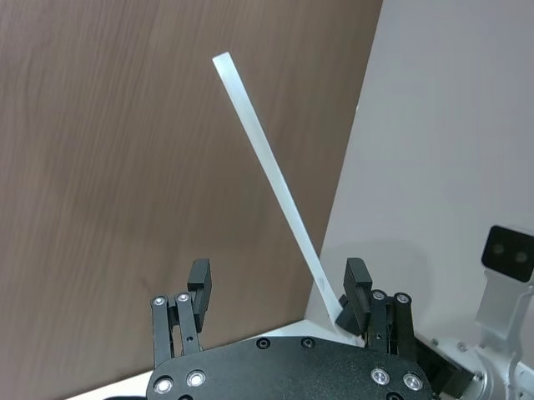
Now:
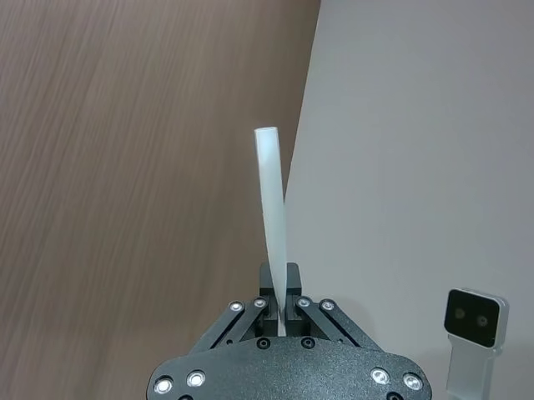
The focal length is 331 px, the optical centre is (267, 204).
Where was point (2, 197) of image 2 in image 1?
[90, 124]
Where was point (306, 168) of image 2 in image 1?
[372, 108]
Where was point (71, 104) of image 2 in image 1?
[139, 43]
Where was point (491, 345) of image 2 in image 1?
[527, 280]
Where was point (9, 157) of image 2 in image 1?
[93, 90]
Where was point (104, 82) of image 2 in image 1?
[167, 21]
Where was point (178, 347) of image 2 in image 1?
[236, 268]
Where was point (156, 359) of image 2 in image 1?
[217, 274]
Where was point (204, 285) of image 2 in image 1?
[262, 216]
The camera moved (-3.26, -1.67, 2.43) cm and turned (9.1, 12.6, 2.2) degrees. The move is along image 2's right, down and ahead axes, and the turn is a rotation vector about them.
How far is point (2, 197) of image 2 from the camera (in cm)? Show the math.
In image 1: (90, 124)
Lens distortion: small
Corrected for the turn = (90, 124) rotated by (-9.1, -12.6, -2.2) degrees = (-14, 179)
Shift in y = 179 - 197 = -18 px
Pixels from centre = 179 - 204 = -25 px
Depth = (focal length * move down - pixels from centre * move ahead) / shift = (331 * (-1.67) - (-25) * 2.43) / (-18) = (-552.77 - (-60.75)) / (-18) = -492.02 / (-18) = 27.3 cm
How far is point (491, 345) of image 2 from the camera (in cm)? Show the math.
In image 1: (527, 280)
Lens distortion: small
Corrected for the turn = (527, 280) rotated by (-9.1, -12.6, -2.2) degrees = (437, 316)
Shift in x = 437 - 491 = -54 px
Pixels from centre = 437 - 267 = 170 px
Depth = (focal length * move right - pixels from centre * move ahead) / shift = (331 * (-3.26) - 170 * 2.43) / (-54) = (-1079.06 - 413.1) / (-54) = -1492.16 / (-54) = 27.6 cm
